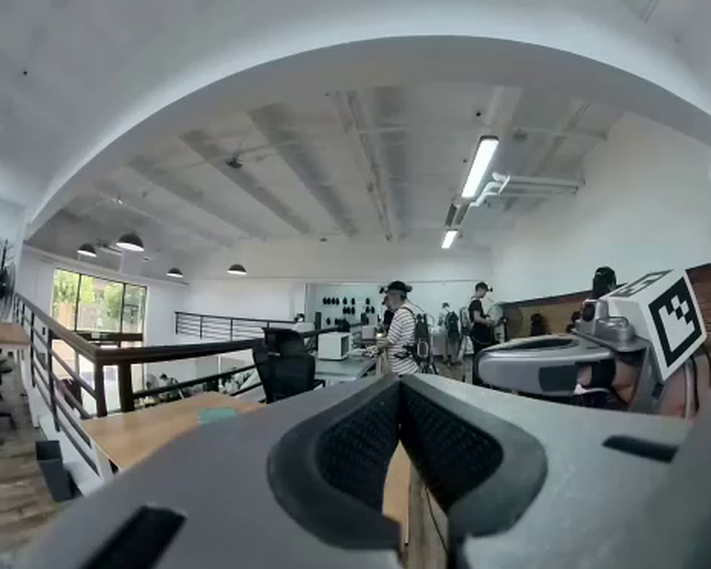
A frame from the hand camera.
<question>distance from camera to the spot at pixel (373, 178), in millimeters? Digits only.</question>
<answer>3459</answer>
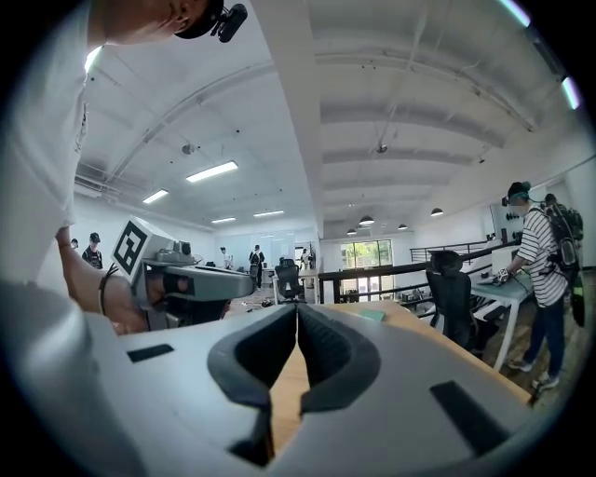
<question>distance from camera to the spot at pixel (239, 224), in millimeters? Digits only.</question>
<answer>6101</answer>
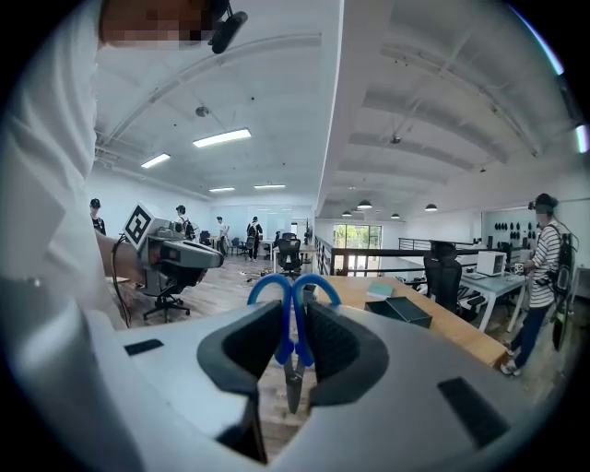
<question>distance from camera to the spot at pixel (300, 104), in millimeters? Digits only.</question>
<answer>2130</answer>
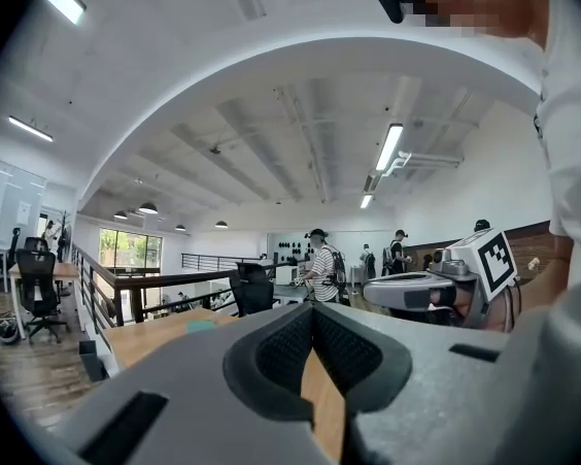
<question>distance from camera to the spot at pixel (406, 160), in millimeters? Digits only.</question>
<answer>2061</answer>
